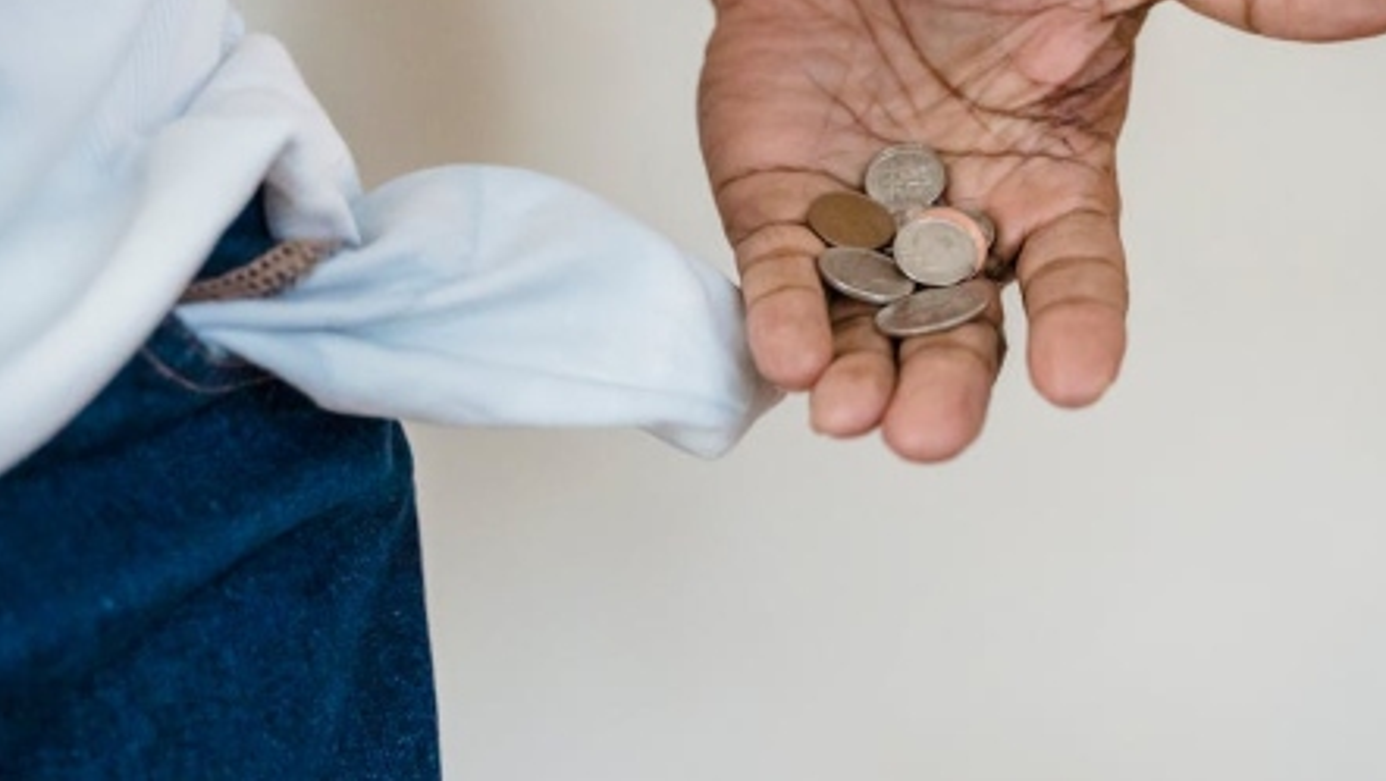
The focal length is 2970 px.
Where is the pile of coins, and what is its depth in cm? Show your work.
Pixel: (904, 246)
Endpoints: (863, 177), (961, 324)
Apparent size = sqrt((961 - 863)^2 + (324 - 177)^2) = 177 px
Real size: about 4.2 cm
Depth = focal length * real size / apparent size = 2970 * 4.2 / 177 = 70.5 cm
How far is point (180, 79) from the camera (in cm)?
60.0
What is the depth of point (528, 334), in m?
0.624
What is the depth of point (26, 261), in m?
0.558
